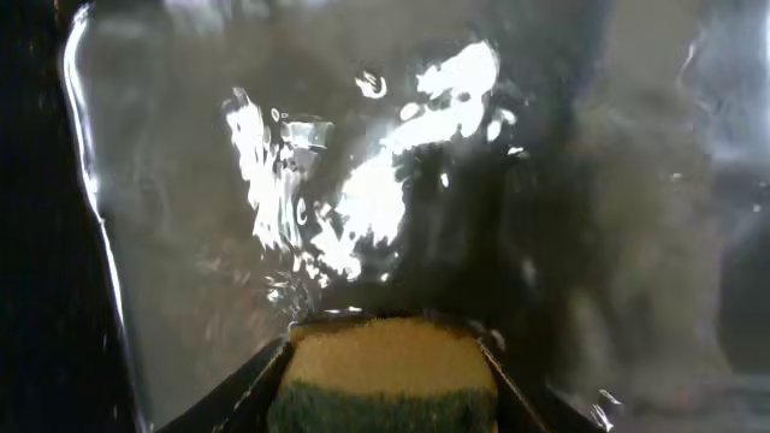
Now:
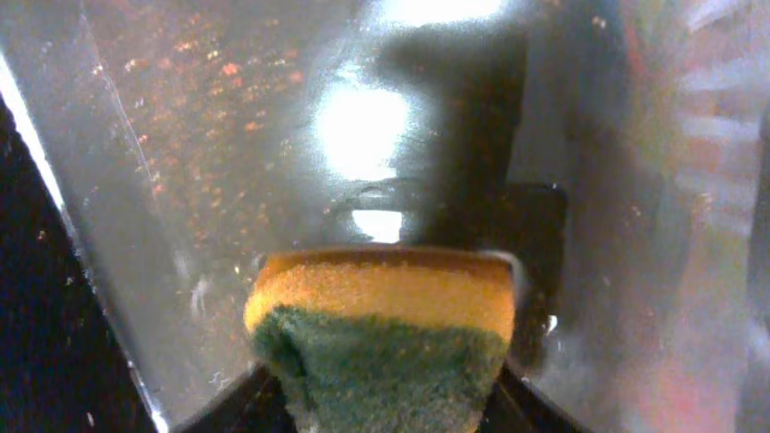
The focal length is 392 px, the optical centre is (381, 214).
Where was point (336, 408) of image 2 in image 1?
out of view
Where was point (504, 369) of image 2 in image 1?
on the gripper
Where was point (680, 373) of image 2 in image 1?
out of view
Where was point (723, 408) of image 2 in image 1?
out of view
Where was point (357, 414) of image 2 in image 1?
out of view
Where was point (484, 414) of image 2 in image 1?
on the gripper
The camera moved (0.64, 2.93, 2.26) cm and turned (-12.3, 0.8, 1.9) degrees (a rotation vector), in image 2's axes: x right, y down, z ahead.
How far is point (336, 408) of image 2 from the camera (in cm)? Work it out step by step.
In image 1: out of view, so can't triangulate
Depth ≈ 7.7 cm
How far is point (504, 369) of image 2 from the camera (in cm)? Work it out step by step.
In image 1: it moves with the camera, so can't triangulate
Depth ≈ 7.4 cm
